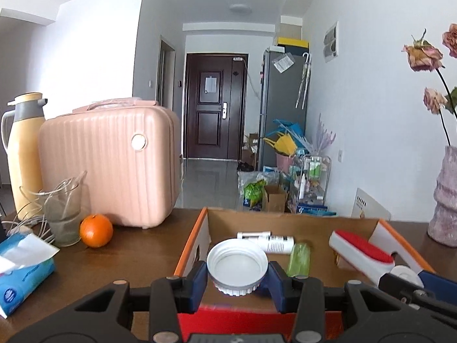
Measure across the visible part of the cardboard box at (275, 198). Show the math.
Real size ≈ 22.4 cm
Edge pixels: (262, 198), (286, 199)
Apparent size = √((286 - 262)² + (199 - 198)²) = 24 px
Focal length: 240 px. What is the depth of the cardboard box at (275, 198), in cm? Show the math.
Depth = focal length × real size / apparent size = 240 × 22.4 / 24 = 224.0 cm
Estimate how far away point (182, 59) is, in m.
3.891
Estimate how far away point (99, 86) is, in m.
2.208
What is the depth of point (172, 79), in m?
3.551
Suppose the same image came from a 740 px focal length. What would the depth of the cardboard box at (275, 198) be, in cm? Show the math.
Depth = focal length × real size / apparent size = 740 × 22.4 / 24 = 690.7 cm
